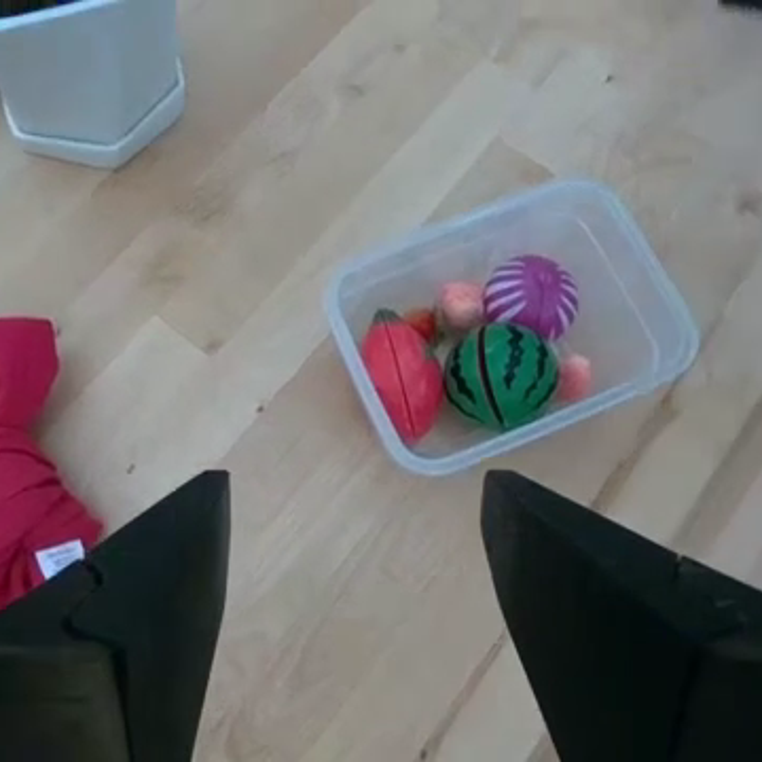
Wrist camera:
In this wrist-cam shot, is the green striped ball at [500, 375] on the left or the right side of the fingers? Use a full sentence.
With respect to the fingers, the green striped ball at [500, 375] is located on the right.
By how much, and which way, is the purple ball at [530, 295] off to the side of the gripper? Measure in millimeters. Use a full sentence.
In the left-right direction, the purple ball at [530, 295] is displaced from the claw by 123 millimeters right.
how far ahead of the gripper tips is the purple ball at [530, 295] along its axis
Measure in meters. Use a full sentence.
Along where the gripper points, the separation between its tips and the purple ball at [530, 295] is 0.297 meters.
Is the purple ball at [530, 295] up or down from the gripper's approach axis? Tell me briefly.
The gripper should go down.
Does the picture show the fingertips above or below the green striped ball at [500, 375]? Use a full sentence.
The fingertips appear below the green striped ball at [500, 375] in the picture.
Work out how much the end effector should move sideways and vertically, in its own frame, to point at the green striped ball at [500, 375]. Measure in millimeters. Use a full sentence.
It's 96 millimeters right and 63 millimeters down in the gripper's frame.
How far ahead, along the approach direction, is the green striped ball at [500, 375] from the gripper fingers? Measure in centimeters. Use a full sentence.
The approach-axis offset between the TCP and the green striped ball at [500, 375] is 24.9 centimeters.
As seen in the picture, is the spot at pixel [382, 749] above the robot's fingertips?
No.
